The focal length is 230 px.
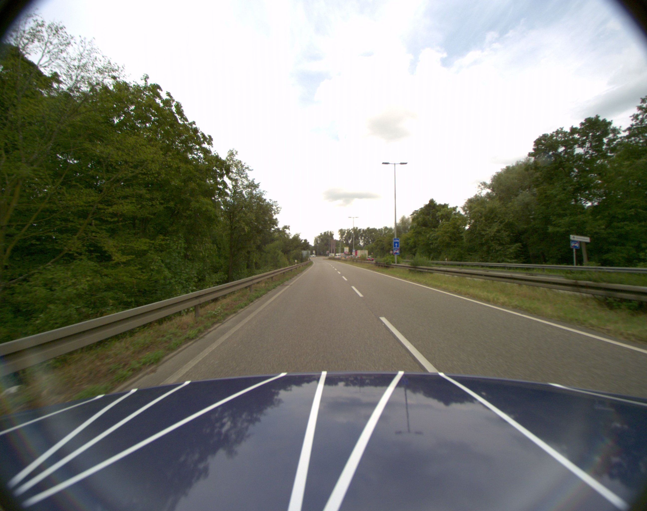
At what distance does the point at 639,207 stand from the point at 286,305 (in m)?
36.1

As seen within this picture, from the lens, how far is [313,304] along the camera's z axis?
8.09 metres

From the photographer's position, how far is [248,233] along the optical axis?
16.6 metres

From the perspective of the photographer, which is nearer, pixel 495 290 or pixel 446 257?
pixel 495 290

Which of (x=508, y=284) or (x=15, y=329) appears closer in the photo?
(x=15, y=329)

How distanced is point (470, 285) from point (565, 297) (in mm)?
3108

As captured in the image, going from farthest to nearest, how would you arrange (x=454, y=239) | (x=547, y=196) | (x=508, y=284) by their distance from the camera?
(x=454, y=239)
(x=547, y=196)
(x=508, y=284)

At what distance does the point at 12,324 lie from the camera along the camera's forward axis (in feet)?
20.0

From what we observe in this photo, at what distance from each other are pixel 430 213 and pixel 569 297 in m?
50.6

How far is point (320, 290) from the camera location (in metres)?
11.4

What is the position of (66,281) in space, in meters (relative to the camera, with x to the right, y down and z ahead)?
(-7.03, 0.65, 6.18)

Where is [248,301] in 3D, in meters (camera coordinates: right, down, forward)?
(-2.79, 1.59, 8.35)

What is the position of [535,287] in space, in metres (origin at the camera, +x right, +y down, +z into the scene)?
(6.21, 0.87, 6.71)

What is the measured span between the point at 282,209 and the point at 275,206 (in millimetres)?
655

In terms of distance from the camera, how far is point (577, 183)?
74.8ft

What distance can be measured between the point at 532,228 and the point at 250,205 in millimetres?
38418

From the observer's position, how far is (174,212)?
13.3m

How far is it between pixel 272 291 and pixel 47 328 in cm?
683

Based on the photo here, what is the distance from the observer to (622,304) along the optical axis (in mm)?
4717

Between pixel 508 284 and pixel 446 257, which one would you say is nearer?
pixel 508 284

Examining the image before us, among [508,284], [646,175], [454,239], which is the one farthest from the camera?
[454,239]

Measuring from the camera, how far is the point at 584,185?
22.4 m

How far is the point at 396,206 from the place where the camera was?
2109cm
